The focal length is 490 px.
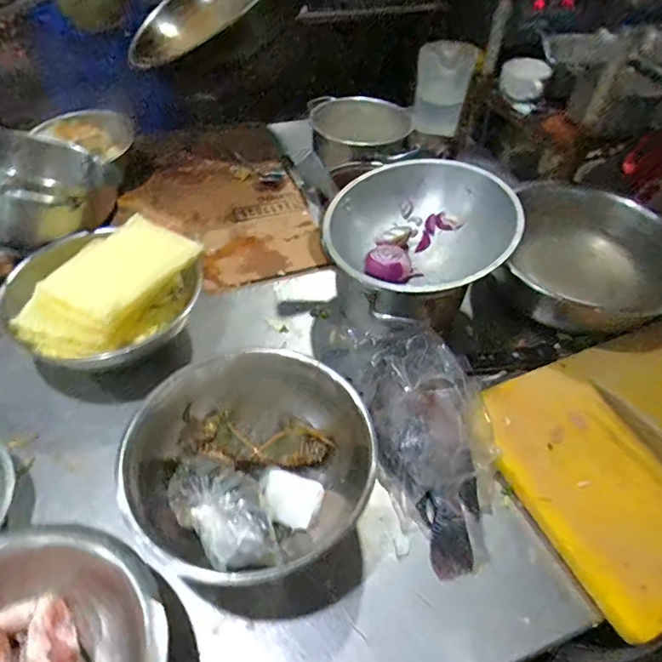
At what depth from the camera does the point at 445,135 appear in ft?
4.047

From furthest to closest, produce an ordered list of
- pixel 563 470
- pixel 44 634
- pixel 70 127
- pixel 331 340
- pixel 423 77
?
pixel 423 77
pixel 70 127
pixel 331 340
pixel 563 470
pixel 44 634

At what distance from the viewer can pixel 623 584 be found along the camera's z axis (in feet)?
1.675

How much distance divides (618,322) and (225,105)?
0.900m

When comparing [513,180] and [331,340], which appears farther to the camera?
[513,180]

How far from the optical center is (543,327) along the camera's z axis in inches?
31.14

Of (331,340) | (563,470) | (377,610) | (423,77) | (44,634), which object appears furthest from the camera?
(423,77)

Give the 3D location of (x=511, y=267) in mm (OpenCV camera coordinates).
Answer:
(259, -91, 697)

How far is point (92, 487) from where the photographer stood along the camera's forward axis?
56.3 centimetres

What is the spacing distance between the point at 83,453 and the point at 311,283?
0.423 metres

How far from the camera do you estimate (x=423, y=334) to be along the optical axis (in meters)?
0.616

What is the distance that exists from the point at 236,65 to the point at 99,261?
24.69 inches

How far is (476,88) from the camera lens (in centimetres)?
111.1

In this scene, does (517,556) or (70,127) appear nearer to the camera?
(517,556)

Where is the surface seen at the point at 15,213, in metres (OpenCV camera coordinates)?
(-0.454, -0.170, 0.700)

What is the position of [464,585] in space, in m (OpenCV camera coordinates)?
(0.144, 0.275, 0.524)

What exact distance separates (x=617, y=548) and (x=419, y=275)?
1.327 ft

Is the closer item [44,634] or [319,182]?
[44,634]

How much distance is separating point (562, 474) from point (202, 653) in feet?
1.466

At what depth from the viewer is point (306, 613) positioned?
1.627 ft

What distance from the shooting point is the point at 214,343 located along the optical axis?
0.718m

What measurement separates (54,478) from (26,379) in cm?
16.3

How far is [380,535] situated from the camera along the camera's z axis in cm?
55.3
